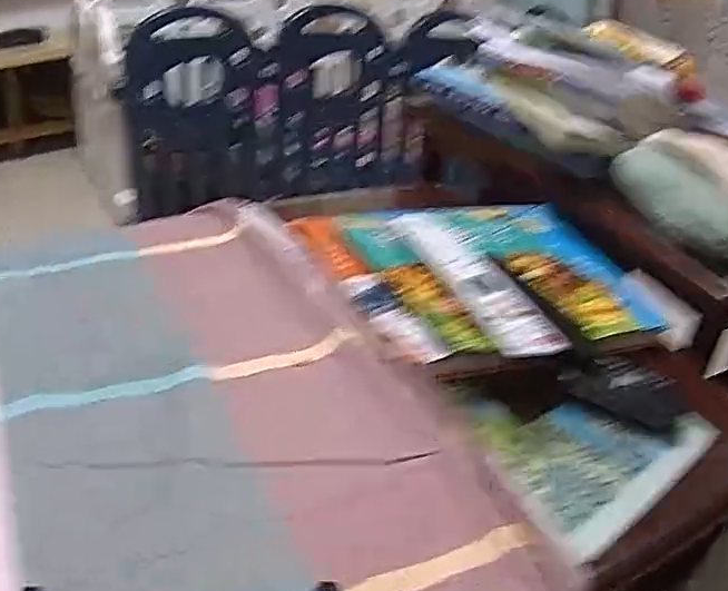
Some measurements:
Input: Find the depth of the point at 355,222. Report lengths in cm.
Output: 66.0 centimetres, roughly.
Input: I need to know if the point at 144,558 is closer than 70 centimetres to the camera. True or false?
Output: true
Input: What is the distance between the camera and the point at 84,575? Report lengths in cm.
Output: It's roughly 31.1 centimetres from the lens.
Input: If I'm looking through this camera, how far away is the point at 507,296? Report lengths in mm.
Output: Somewhere near 543 millimetres.
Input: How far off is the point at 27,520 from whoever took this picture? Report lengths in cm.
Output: Looks like 33.6 centimetres.
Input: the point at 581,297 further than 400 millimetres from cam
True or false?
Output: true
